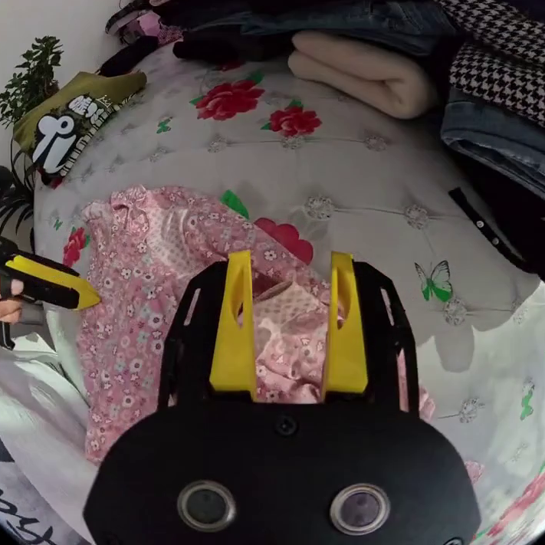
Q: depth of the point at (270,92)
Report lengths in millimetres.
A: 287 millimetres
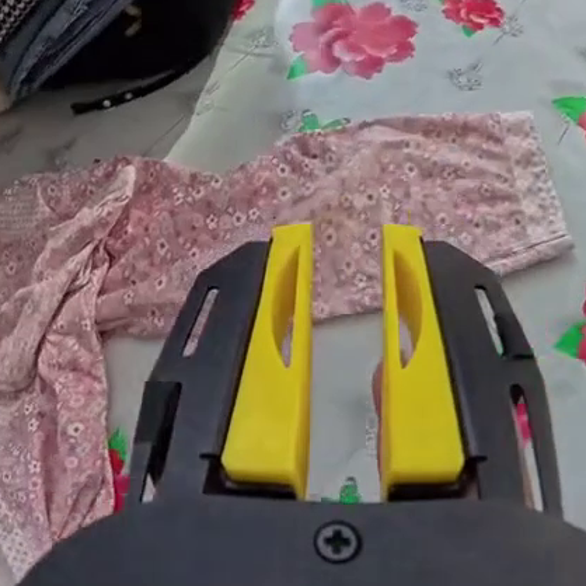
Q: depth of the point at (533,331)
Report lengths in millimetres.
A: 267 millimetres
